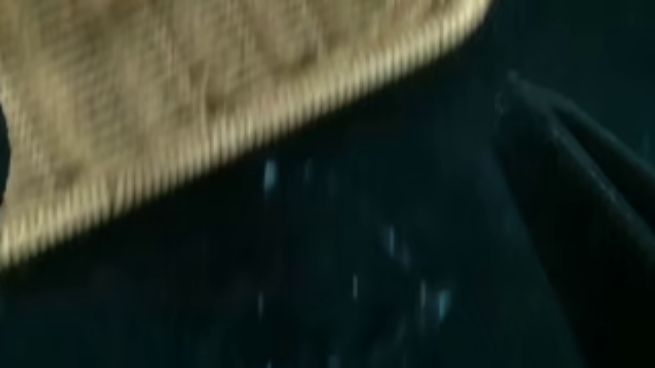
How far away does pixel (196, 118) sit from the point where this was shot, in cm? Somewhere near 24.9 centimetres.
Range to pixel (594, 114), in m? It's about 0.307 metres away.
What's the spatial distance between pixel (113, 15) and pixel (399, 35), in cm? Just about 10.6 centimetres.
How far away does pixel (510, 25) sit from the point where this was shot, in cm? 29.2 centimetres from the camera.
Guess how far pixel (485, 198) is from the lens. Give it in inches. Close to 11.6 inches.
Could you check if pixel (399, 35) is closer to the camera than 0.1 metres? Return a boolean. False
